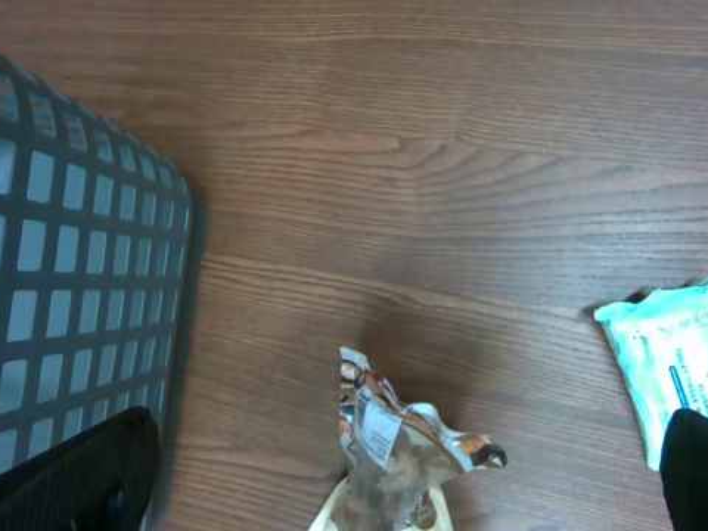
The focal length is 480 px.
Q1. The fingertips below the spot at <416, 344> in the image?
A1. yes

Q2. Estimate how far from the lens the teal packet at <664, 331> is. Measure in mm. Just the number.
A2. 325

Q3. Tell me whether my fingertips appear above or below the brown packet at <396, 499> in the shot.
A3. above

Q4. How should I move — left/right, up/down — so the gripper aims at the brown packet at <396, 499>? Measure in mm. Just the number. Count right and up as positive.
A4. -4, -202

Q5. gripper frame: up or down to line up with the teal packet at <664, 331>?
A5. down

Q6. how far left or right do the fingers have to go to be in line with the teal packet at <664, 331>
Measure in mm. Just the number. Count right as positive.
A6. 178

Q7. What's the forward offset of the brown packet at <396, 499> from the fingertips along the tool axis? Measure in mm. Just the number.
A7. 143

